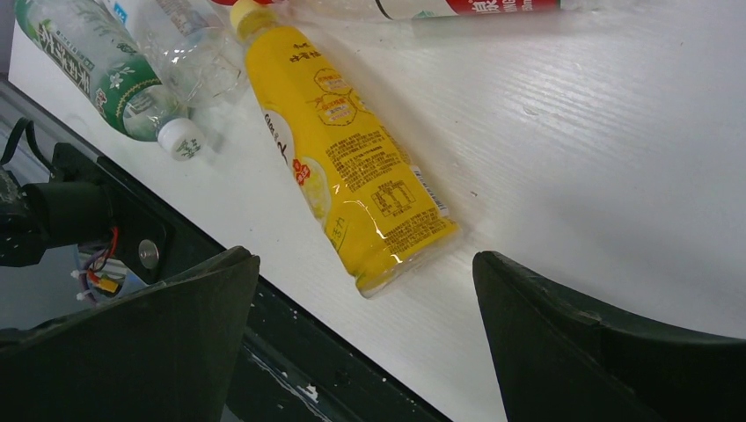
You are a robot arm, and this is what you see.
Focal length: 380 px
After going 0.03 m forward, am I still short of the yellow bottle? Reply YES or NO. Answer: YES
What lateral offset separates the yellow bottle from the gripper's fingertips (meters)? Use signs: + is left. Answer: +0.011
